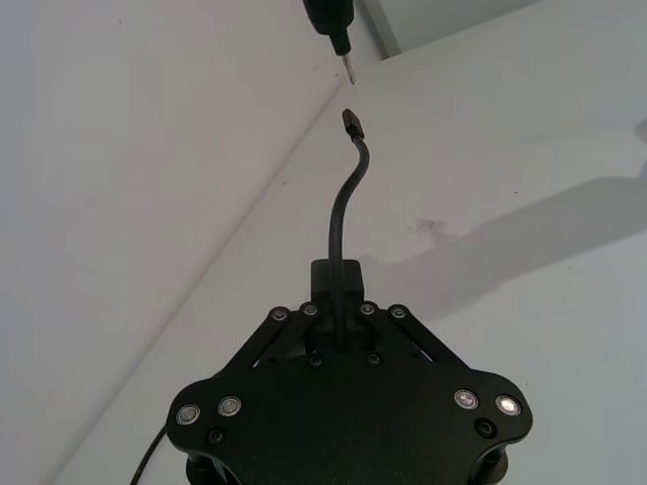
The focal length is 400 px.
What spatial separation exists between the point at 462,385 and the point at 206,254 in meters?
0.481

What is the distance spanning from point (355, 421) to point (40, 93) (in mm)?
462

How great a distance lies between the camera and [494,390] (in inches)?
4.42

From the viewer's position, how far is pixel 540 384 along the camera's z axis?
0.804ft

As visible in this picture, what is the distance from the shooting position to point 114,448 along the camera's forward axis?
0.383 m

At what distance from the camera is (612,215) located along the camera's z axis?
30.7 cm

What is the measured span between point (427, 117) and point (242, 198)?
0.979 feet

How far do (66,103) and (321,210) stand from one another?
31.0 centimetres

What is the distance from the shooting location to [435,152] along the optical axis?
19.31 inches

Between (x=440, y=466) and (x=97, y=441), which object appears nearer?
(x=440, y=466)

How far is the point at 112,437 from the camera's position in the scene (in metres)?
0.397

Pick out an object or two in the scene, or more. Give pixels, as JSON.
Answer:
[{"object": "cable", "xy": [344, 202]}]

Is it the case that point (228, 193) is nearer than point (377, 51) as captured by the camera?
Yes

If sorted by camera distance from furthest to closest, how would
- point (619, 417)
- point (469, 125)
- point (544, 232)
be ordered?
point (469, 125) → point (544, 232) → point (619, 417)

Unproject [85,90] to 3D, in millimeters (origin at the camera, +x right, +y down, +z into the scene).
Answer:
(-262, -170, 435)

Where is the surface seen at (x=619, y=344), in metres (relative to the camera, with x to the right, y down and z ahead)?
(0.182, 0.061, 0.242)

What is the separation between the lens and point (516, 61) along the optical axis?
1.842 ft

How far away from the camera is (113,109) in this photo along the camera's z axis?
0.458 meters
